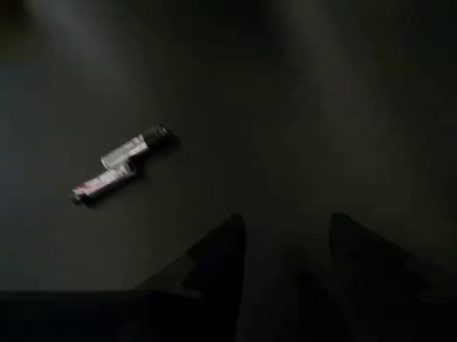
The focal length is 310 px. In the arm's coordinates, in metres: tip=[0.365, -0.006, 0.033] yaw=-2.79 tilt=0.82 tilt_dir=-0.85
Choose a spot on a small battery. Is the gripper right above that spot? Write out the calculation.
Small battery: at (86, 193)
Going straight down, the gripper lands at: (303, 242)
Error right in the picture ≈ -0.125 m
Error up in the picture ≈ 0.035 m
Picture right, in the arm's axes = (cos(yaw), sin(yaw)) = (cos(-2.79), sin(-2.79)) = (-0.939, -0.344)
Picture up, in the arm's axes = (-sin(yaw), cos(yaw)) = (0.344, -0.939)
Move = error right · picture right + error up · picture up = -0.125 · (-0.939, -0.344) + 0.035 · (0.344, -0.939) = (0.129, 0.010) m
Goal = tip + move = (0.365, -0.006) + (0.129, 0.010) = (0.494, 0.004) m
Distance to move = √(0.129² + 0.010²) = 0.129 m
Lined up (within 0.02 m)? 0.129 ≥ 0.02, so no
